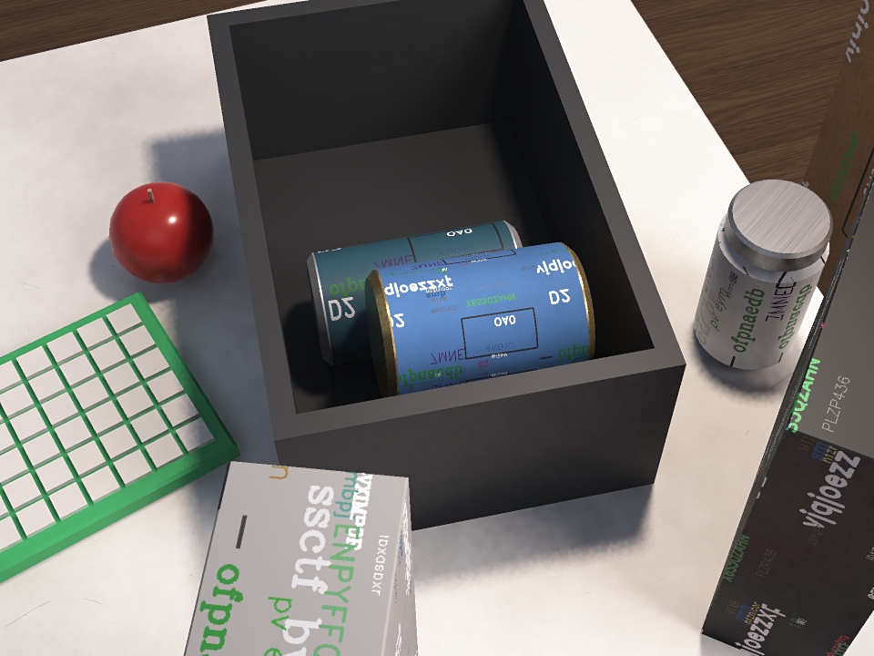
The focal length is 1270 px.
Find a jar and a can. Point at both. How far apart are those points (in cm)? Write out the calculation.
Jar: at (762, 273), depth ≈ 67.9 cm
Can: at (478, 317), depth ≈ 64.2 cm
Offset in the image plane ≈ 15.5 cm
Depth offset = 67.9 − 64.2 = 3.7 cm
Distance = √(offset in the image plane² + depth offset²) = √(15.5² + 3.7²) = 15.9 cm
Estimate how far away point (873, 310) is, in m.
0.52
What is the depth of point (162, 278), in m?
0.77
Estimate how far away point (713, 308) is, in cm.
72.5
